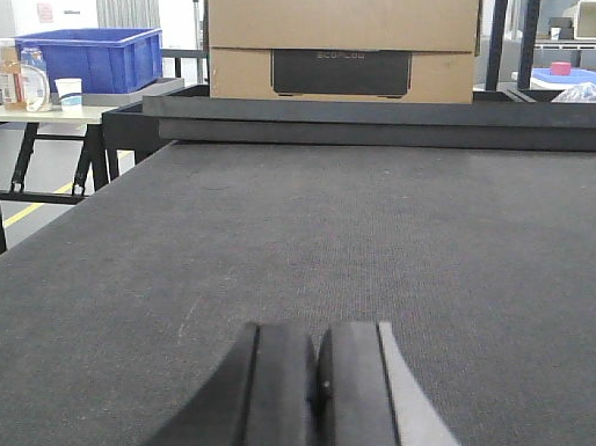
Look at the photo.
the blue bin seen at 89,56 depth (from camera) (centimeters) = 160
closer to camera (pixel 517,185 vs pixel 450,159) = pixel 517,185
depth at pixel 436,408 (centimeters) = 36
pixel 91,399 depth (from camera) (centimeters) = 37
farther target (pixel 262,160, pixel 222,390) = pixel 262,160
